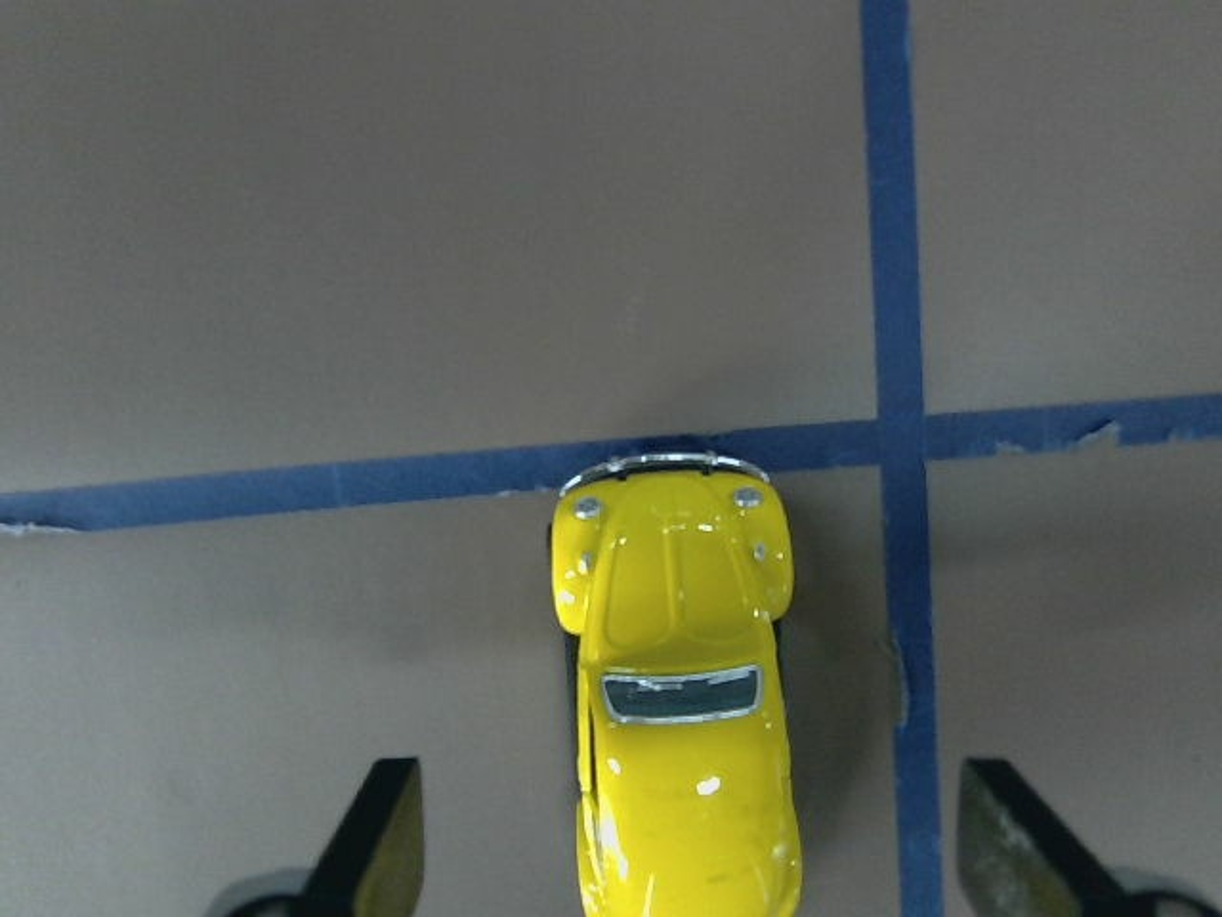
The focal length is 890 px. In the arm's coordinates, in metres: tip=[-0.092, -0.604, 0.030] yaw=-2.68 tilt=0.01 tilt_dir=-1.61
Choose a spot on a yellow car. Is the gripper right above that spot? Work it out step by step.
Yellow car: pixel (678, 726)
Going straight down, the gripper lands at: (684, 775)
Error right in the image ~ -0.001 m
Error up in the image ~ 0.008 m
Image right, in the arm's axes = (cos(yaw), sin(yaw)) = (cos(-2.68), sin(-2.68)) = (-0.895, -0.445)
Image up, in the arm's axes = (-sin(yaw), cos(yaw)) = (0.445, -0.895)
Move = error right * image right + error up * image up = -0.001 * (-0.895, -0.445) + 0.008 * (0.445, -0.895) = (0.004, -0.007) m
New position = tip + move = (-0.092, -0.604) + (0.004, -0.007) = (-0.088, -0.611) m
Distance to move = sqrt(0.004**2 + (-0.007)**2) = 0.008 m
Lined up (within 0.02 m)? 0.008 < 0.02, so yes
